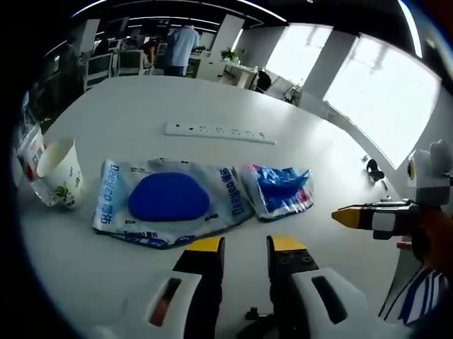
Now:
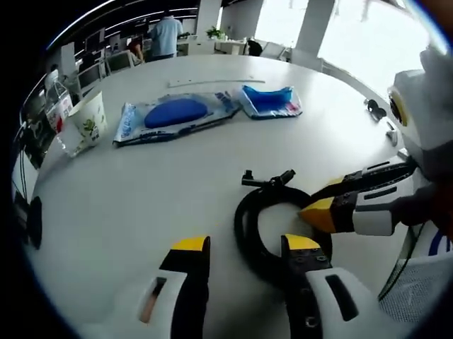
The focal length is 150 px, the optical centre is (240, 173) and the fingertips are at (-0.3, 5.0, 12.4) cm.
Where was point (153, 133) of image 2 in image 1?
[142, 234]
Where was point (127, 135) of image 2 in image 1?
[107, 222]
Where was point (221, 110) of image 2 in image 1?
[226, 209]
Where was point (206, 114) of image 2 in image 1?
[208, 211]
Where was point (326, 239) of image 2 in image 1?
out of view
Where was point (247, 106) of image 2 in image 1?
[257, 201]
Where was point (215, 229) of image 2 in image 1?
out of view
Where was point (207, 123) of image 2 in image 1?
[209, 234]
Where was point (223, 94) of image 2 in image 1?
[230, 175]
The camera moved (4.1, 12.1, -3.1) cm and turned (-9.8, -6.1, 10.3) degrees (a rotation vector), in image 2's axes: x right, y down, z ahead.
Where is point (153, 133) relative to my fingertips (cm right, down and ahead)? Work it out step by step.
Same point in image 1: (142, 234)
Lens distortion: too large to triangulate
Depth ≈ 18.6 cm
Right of the camera ≈ -12.6 cm
Down from the camera ≈ -5.9 cm
Offset = (right, down, depth) − fingertips = (-12.6, -5.9, 18.6) − (-0.3, 5.0, 12.4) = (-12.3, -10.9, 6.2) cm
Would closing now pinch that exact spot? no
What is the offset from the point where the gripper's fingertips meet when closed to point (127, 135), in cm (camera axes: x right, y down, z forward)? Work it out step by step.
Same point in image 1: (107, 222)
Lens distortion: too large to triangulate
Depth ≈ 17.8 cm
Right of the camera ≈ -17.6 cm
Down from the camera ≈ -5.9 cm
Offset = (right, down, depth) − fingertips = (-17.6, -5.9, 17.8) − (-0.3, 5.0, 12.4) = (-17.3, -10.9, 5.4) cm
Would closing now pinch that exact spot? no
